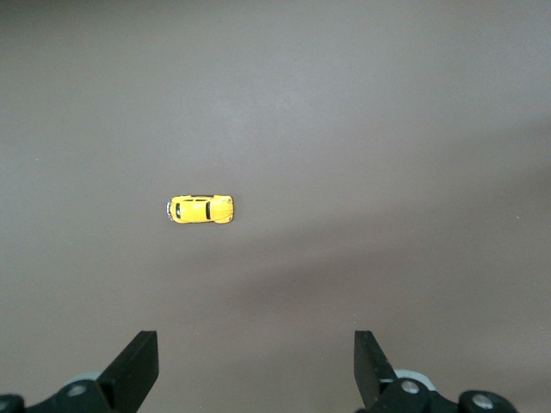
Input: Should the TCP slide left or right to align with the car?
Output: left
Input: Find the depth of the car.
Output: roughly 21.6 inches
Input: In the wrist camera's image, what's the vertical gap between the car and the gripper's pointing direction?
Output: up: 1.2 inches
